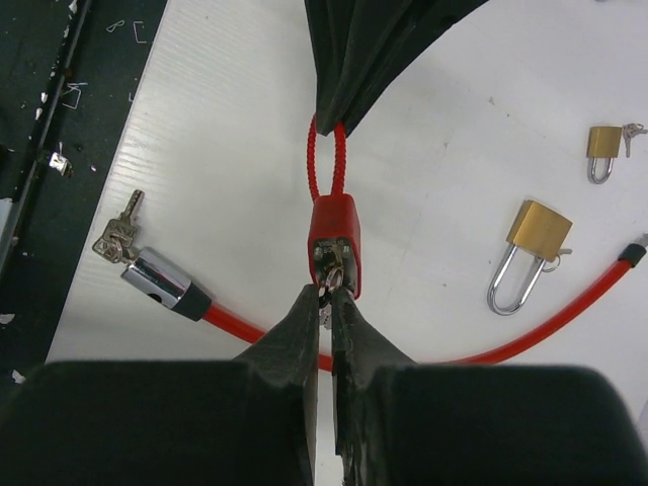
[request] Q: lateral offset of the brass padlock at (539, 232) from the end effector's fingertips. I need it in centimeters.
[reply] Right 20.6 centimeters
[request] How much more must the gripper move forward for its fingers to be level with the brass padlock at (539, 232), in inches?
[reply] 7.0 inches
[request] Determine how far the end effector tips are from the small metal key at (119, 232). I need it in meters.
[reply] 0.173 meters
